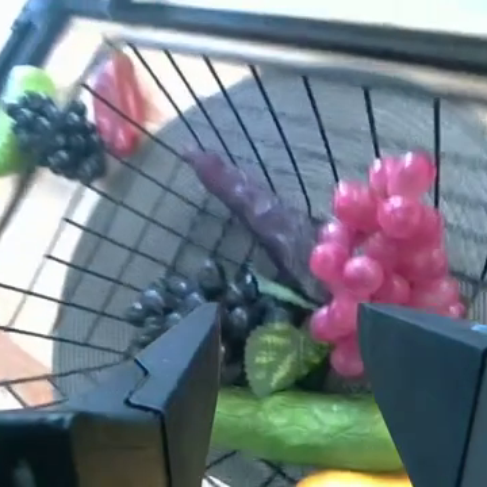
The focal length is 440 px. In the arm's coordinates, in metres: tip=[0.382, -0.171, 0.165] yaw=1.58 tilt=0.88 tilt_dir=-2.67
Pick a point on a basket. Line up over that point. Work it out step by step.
Basket: pixel (294, 108)
Spot straight below the gripper: (410, 379)
Error right in the picture ≈ -0.056 m
Error up in the picture ≈ 0.203 m
Picture right, in the arm's axes = (cos(yaw), sin(yaw)) = (cos(1.58), sin(1.58)) = (-0.009, 1.000)
Picture up, in the arm's axes = (-sin(yaw), cos(yaw)) = (-1.000, -0.009)
Move = error right × picture right + error up × picture up = -0.056 × (-0.009, 1.000) + 0.203 × (-1.000, -0.009) = (-0.202, -0.058) m
Target = tip + move = (0.382, -0.171) + (-0.202, -0.058) = (0.180, -0.229) m
Distance to move = √((-0.202)² + (-0.058)²) = 0.210 m
Lined up before the move (within 0.02 m)? 0.210 ≥ 0.02, so no
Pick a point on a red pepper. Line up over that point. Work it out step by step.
Red pepper: pixel (114, 83)
Spot straight below the gripper: (410, 379)
Error right in the picture ≈ -0.222 m
Error up in the picture ≈ 0.275 m
Picture right, in the arm's axes = (cos(yaw), sin(yaw)) = (cos(1.58), sin(1.58)) = (-0.009, 1.000)
Picture up, in the arm's axes = (-sin(yaw), cos(yaw)) = (-1.000, -0.009)
Move = error right × picture right + error up × picture up = -0.222 × (-0.009, 1.000) + 0.275 × (-1.000, -0.009) = (-0.273, -0.224) m
Target = tip + move = (0.382, -0.171) + (-0.273, -0.224) = (0.109, -0.395) m
Distance to move = √((-0.273)² + (-0.224)²) = 0.353 m
Lined up before the move (within 0.02 m)? 0.353 ≥ 0.02, so no
